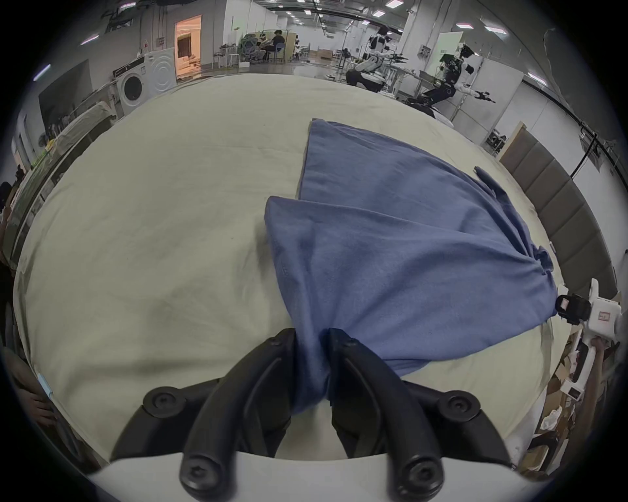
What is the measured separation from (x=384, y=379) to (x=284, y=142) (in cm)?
26.4

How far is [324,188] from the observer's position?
180 mm

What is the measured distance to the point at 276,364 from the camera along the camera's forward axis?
0.084 meters

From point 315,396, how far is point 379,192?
202 mm

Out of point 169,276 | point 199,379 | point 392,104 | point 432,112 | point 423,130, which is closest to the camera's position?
point 199,379

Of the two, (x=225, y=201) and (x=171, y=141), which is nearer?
(x=225, y=201)

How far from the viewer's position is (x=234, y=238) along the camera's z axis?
136 millimetres

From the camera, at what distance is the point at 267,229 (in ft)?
0.466

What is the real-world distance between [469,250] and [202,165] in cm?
33.7

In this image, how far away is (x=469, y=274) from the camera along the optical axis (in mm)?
173

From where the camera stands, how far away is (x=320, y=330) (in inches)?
4.88

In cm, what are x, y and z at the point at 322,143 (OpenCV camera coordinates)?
(1.1, -15.0, 22.9)

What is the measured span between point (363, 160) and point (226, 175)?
0.559ft

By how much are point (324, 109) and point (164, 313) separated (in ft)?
1.423

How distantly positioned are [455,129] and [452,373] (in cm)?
377.1

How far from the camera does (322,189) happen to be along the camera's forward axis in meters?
0.179

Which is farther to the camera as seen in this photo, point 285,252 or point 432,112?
point 432,112

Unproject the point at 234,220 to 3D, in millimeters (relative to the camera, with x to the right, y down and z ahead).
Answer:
(-66, -27, 144)

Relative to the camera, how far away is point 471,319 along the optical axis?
14.9cm

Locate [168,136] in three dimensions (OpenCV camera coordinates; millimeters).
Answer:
(-244, -195, 208)

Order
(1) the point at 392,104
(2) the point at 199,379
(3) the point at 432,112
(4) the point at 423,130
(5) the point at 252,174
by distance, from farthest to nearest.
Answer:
1. (3) the point at 432,112
2. (1) the point at 392,104
3. (4) the point at 423,130
4. (5) the point at 252,174
5. (2) the point at 199,379

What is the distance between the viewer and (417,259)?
0.164 metres

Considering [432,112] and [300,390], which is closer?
[300,390]
